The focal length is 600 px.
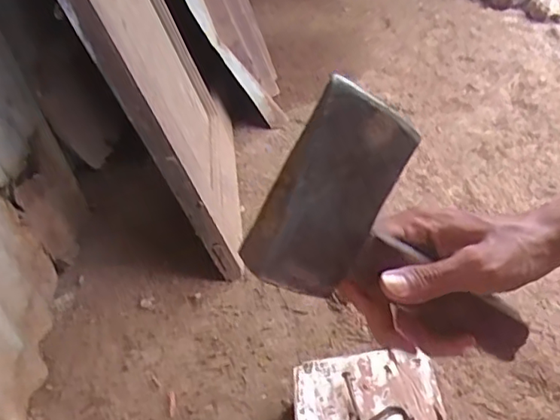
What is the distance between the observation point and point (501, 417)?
0.592 m

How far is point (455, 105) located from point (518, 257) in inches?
30.26

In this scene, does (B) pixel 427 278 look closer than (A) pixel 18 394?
Yes

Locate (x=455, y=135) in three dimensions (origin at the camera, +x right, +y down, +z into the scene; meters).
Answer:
(0.295, -0.125, 0.991)

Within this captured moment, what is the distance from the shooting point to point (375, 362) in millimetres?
593

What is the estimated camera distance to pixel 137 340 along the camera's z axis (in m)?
0.734

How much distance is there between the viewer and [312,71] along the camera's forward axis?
1.288 m

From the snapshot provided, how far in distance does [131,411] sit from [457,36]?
100.0cm

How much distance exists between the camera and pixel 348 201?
0.315m

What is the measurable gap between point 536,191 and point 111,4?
63.1cm

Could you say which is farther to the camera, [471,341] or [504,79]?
[504,79]

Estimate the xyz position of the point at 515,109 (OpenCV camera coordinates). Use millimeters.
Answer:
(408, -174, 1014)

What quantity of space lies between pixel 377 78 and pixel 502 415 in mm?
755

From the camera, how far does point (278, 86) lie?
122.0cm

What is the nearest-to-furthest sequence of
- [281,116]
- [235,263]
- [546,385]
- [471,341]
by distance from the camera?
1. [471,341]
2. [546,385]
3. [235,263]
4. [281,116]

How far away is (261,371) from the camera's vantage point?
0.673 meters

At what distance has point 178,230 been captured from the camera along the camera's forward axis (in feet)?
3.533

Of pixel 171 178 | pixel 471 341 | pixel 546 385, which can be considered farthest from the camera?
pixel 171 178

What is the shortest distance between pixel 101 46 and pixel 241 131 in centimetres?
50.9

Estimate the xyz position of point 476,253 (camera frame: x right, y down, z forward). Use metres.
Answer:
(0.114, 0.025, 0.342)

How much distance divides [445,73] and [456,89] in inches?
2.45

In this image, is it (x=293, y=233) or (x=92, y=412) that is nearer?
(x=293, y=233)

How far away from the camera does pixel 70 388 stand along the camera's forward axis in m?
0.692
